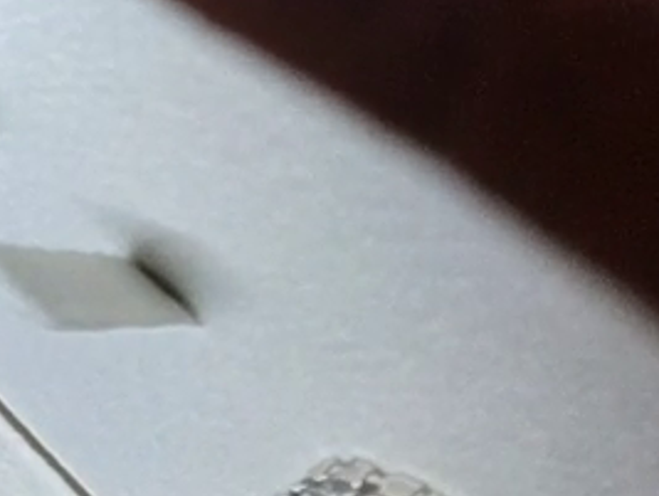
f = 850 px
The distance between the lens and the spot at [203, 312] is 59 millimeters.
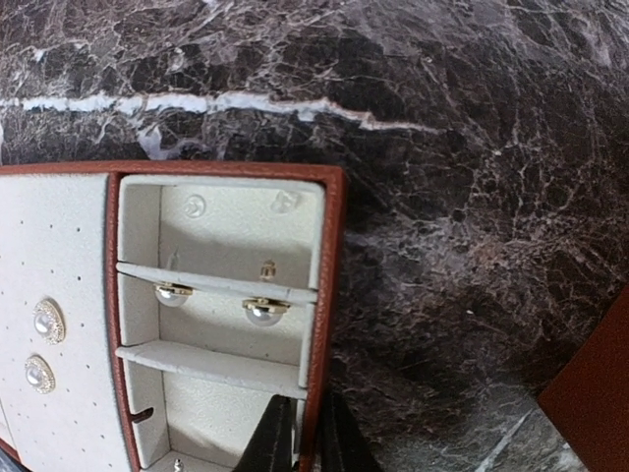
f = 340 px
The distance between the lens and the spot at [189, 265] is 93 millimeters.
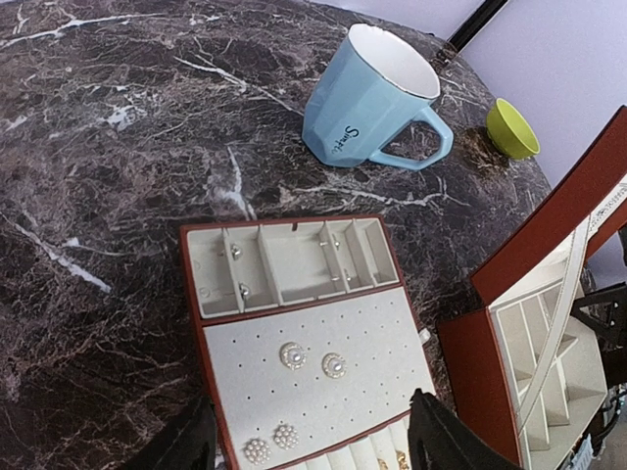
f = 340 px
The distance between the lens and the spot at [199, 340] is 171 millimeters.
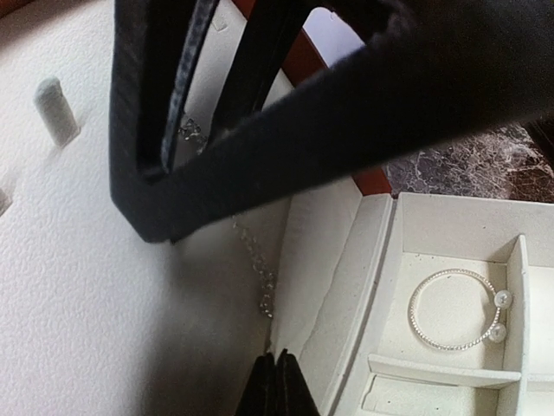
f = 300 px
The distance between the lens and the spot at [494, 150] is 226 millimeters.
